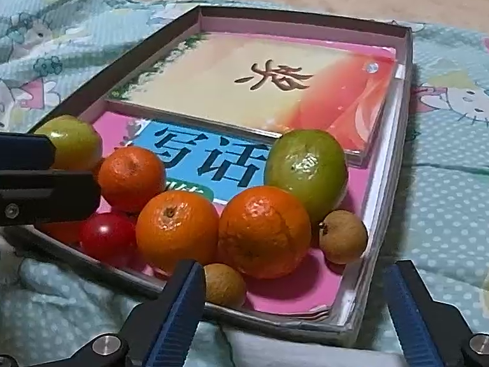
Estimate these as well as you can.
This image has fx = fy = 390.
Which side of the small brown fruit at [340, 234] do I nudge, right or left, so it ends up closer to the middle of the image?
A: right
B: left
A: right
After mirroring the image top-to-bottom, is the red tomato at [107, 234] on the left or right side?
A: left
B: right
A: left
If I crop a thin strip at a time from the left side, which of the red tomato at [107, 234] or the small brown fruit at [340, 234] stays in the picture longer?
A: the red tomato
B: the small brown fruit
B: the small brown fruit
